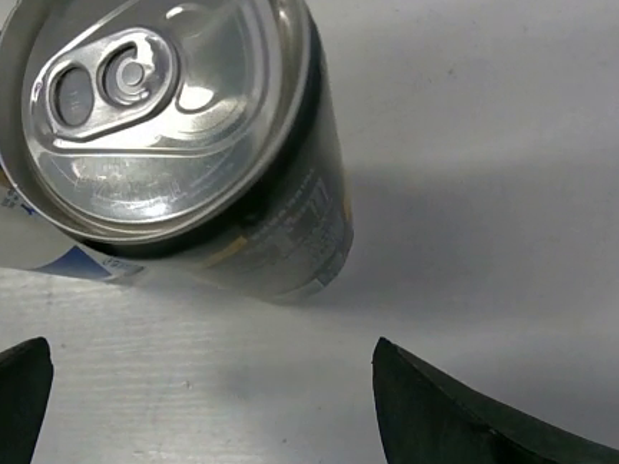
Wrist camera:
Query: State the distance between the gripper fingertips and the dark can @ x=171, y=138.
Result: 0.074 metres
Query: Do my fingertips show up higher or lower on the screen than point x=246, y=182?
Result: lower
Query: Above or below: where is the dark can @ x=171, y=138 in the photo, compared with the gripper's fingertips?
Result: above
